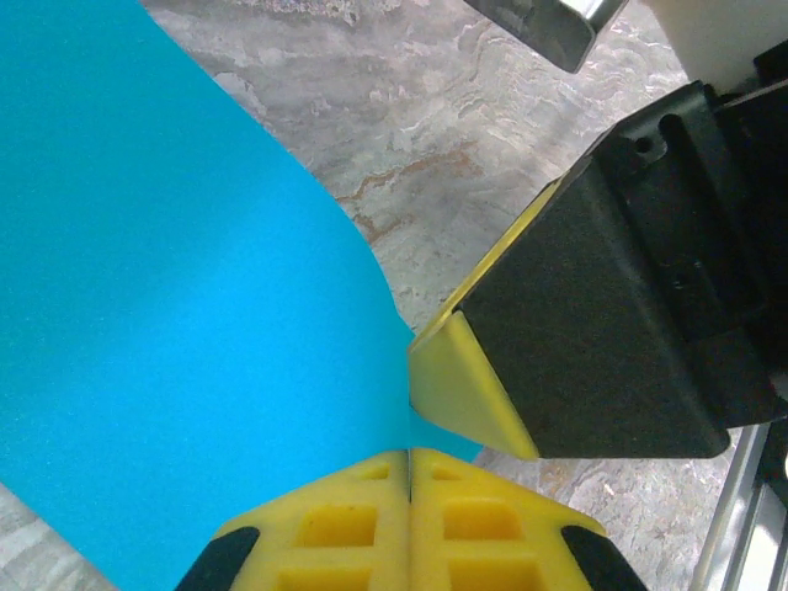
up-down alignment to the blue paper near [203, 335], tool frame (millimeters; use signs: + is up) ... 8
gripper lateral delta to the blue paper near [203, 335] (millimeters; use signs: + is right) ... -53
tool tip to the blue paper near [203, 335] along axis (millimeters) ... 40
